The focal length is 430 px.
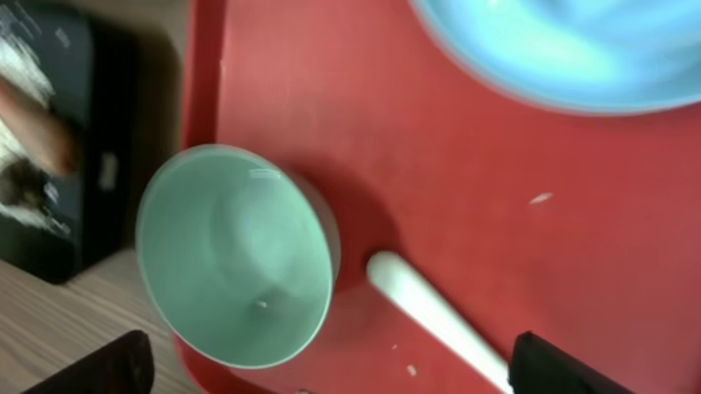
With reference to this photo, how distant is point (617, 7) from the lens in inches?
7.24

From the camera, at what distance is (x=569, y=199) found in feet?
0.674

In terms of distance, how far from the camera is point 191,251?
257 mm

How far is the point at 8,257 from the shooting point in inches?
12.59

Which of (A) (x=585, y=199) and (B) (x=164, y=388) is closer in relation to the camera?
(A) (x=585, y=199)

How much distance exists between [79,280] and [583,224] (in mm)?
351

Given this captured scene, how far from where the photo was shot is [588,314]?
21.2 centimetres

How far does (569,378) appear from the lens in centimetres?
7.4

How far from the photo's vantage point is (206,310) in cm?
25.3

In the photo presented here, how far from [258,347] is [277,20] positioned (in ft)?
0.605

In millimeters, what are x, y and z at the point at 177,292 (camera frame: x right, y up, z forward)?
(-102, -57, 246)

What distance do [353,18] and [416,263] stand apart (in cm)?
13.5

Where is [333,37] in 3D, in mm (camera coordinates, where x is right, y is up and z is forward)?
(-9, 86, 228)

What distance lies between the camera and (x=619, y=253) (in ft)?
0.665

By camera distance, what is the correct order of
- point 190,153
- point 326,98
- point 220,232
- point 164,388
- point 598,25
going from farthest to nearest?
point 164,388 → point 220,232 → point 326,98 → point 190,153 → point 598,25

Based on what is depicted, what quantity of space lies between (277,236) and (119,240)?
0.132m

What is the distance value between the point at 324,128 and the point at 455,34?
8.3cm

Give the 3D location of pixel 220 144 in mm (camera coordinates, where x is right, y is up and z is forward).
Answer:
(-81, 33, 261)

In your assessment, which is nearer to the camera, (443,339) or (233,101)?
(443,339)

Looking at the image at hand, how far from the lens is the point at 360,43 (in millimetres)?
224

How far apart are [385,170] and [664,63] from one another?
0.422 ft

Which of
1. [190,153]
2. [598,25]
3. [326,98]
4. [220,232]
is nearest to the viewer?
[598,25]

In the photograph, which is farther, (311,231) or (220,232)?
(220,232)
